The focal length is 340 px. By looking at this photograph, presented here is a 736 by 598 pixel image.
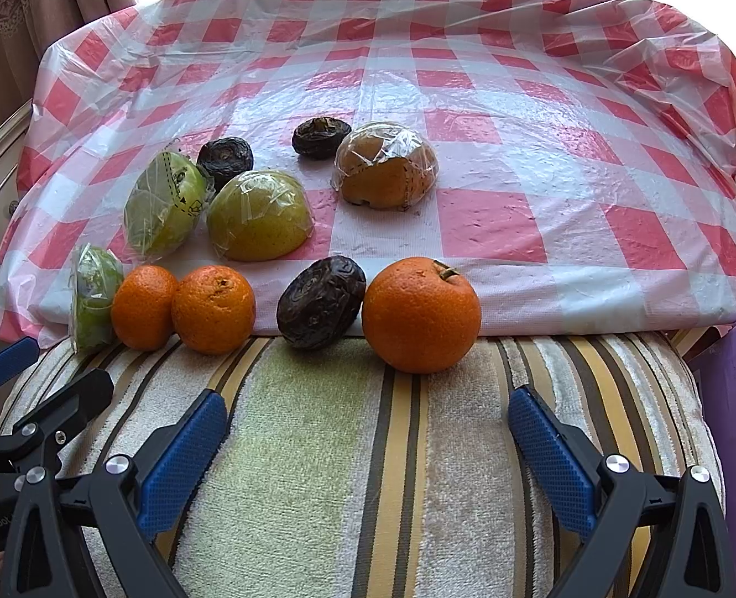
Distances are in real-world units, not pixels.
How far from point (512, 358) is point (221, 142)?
215 mm

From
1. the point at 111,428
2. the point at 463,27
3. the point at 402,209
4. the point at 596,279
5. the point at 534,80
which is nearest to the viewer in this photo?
the point at 111,428

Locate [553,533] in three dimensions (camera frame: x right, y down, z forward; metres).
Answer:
(0.052, 0.066, 0.069)

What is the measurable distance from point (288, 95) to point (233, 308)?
0.263 metres

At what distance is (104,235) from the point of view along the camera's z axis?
202mm

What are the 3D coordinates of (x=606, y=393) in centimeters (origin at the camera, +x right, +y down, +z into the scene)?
(9.6, 3.8, 10.9)

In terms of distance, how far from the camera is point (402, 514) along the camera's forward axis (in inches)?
3.08

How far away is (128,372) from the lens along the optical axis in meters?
0.123

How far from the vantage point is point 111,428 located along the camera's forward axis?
0.314 ft

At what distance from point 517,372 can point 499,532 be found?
0.065 m

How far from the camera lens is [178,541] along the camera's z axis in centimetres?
6.6

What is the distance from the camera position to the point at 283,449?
93 millimetres

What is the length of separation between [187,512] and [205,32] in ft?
2.052

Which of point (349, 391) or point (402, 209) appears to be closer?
point (349, 391)

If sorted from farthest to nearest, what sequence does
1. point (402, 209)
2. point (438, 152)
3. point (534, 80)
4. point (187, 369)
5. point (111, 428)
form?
point (534, 80) > point (438, 152) > point (402, 209) > point (187, 369) > point (111, 428)

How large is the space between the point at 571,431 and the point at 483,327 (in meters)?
0.070

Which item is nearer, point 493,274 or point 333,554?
point 333,554

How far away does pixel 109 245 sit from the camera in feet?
0.637

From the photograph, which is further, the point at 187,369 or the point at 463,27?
the point at 463,27

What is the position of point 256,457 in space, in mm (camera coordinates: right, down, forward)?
(-33, 47, 90)

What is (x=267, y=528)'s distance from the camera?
0.073 meters

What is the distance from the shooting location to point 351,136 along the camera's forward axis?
181 mm

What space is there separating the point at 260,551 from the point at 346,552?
2.3 centimetres
